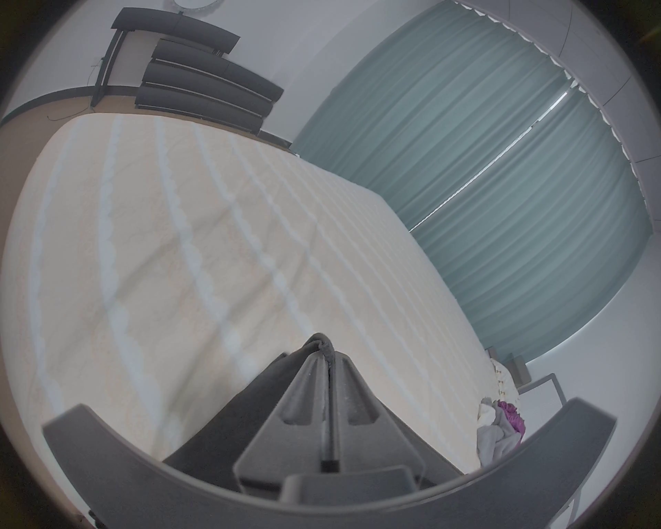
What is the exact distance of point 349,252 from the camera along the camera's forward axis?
35.8cm

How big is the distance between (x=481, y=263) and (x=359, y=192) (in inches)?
46.78

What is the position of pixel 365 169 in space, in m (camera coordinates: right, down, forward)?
(0.344, -0.902, 1.557)

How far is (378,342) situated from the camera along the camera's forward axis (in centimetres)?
25.5

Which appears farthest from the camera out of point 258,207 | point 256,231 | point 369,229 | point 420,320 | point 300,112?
point 300,112

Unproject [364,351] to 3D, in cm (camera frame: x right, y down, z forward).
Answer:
(4.8, 11.9, 22.4)

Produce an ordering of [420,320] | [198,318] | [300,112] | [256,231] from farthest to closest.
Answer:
[300,112] > [420,320] > [256,231] > [198,318]

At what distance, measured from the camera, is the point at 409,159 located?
1321mm

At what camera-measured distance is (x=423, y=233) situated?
53.95 inches

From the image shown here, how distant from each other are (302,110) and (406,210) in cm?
162.3

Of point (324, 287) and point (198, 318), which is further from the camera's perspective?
point (324, 287)

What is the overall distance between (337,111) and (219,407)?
7.514ft

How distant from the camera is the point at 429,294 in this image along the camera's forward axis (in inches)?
23.32

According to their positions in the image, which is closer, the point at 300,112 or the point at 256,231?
the point at 256,231

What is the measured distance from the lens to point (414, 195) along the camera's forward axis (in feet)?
4.45

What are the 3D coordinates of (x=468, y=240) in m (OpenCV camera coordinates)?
(1.101, -0.188, 1.188)

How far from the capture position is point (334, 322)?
22.1 centimetres

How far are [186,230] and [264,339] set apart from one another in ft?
0.45

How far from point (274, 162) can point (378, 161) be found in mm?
1424

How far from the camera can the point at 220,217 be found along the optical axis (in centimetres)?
19.3

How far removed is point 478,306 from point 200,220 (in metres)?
1.81

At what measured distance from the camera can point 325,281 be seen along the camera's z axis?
0.844 ft

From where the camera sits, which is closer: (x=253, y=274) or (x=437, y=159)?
(x=253, y=274)
